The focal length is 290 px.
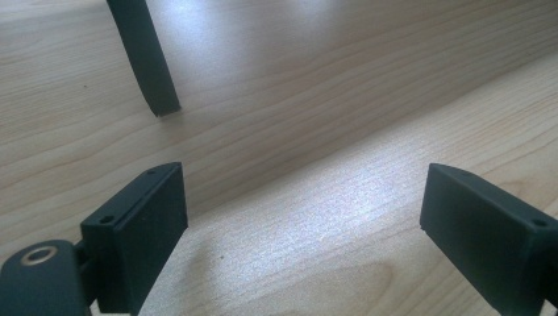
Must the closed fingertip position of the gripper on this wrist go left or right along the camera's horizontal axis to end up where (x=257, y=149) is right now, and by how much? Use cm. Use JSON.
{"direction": "left", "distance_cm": 2.0}

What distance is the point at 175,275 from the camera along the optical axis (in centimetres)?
10.7

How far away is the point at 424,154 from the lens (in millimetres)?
143

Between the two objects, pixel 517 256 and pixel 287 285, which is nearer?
pixel 517 256

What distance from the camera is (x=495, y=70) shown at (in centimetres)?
18.4

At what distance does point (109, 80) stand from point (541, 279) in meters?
0.21

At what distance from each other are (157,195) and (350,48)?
6.76 inches

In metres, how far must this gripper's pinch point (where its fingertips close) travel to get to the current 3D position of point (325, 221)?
0.02

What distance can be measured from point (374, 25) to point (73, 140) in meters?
0.21

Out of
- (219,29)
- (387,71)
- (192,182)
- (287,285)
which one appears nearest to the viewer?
(287,285)

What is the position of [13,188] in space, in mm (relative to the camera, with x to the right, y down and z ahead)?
(-120, 14, 129)

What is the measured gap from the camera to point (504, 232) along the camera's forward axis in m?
0.07

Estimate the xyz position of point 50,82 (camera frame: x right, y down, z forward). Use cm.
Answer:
(-14.0, -4.6, 17.4)

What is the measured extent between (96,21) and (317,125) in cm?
19.3

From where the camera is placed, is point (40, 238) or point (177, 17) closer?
point (40, 238)

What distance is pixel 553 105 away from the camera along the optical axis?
0.16m

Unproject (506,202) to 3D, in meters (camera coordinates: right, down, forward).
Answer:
(0.056, 0.011, 0.069)

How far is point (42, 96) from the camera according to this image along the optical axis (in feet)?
0.54

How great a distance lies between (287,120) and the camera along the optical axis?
156 mm

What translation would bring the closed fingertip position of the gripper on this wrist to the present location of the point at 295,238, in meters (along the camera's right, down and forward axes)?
(-0.003, 0.026, 0.003)

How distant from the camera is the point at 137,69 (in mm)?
128

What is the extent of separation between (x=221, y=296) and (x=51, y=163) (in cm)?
10.7

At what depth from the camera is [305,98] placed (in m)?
0.17

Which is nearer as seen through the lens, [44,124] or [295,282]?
[295,282]

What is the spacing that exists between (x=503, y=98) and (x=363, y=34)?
0.10 metres

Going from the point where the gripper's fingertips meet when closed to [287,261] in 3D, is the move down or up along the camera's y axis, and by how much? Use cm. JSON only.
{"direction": "down", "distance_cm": 3.3}

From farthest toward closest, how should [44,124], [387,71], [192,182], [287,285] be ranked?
[387,71] → [44,124] → [192,182] → [287,285]
